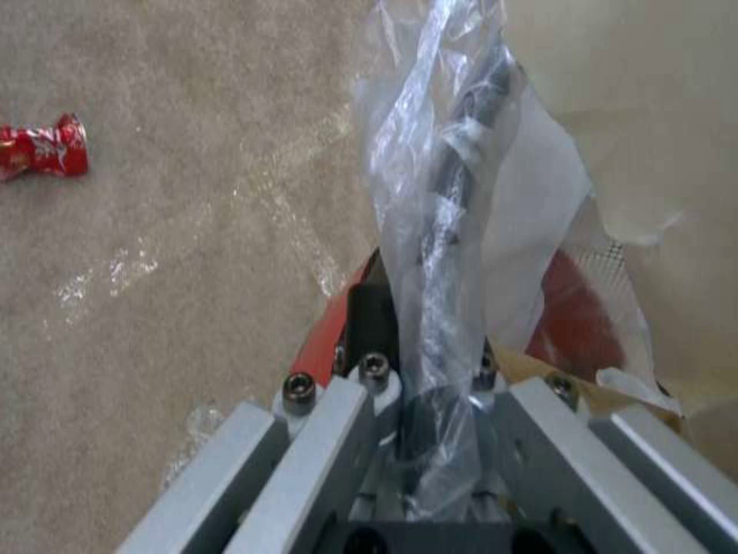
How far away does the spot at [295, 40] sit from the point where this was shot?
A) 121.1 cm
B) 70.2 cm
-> B
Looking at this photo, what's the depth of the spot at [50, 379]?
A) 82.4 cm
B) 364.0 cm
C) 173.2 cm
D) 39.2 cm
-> D
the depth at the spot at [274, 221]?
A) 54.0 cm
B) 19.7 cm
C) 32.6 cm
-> A
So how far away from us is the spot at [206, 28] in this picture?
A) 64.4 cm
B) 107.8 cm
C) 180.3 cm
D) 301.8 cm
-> A
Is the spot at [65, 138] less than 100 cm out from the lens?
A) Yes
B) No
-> A
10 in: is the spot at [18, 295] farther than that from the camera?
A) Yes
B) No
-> A
